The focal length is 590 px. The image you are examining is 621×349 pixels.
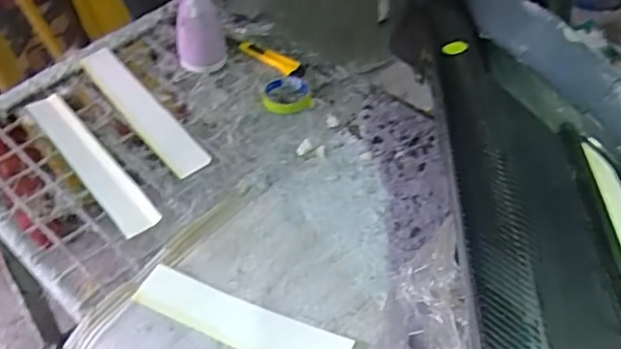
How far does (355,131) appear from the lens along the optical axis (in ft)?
3.167

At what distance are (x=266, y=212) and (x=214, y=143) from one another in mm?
188

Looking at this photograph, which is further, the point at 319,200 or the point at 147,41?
the point at 147,41

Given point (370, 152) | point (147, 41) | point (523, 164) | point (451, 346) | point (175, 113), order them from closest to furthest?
1. point (523, 164)
2. point (451, 346)
3. point (370, 152)
4. point (175, 113)
5. point (147, 41)

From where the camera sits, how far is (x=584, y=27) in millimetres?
2286

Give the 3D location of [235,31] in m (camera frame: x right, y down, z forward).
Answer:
(-0.145, -0.278, 1.153)

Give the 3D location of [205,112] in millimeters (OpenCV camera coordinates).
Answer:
(-181, -107, 1027)

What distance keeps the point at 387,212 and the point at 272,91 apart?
0.333 metres

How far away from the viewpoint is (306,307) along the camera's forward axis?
75.6cm

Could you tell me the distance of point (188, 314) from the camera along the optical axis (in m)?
0.754

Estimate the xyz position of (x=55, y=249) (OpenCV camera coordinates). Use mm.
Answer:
(-363, 107, 841)

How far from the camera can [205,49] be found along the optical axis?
1.094 meters

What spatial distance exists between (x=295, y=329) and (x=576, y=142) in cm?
39.2

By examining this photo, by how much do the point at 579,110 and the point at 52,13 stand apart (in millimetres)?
1571

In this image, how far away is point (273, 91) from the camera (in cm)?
105.3

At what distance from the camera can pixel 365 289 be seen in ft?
2.549

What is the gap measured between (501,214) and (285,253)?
1.339 feet

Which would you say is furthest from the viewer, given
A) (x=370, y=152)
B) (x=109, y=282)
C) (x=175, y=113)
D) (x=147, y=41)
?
(x=147, y=41)

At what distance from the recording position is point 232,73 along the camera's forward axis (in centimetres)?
108.9

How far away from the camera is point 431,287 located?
577mm

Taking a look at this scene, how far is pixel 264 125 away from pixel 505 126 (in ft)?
1.740

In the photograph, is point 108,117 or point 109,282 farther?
point 108,117

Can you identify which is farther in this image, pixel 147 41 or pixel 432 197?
pixel 147 41
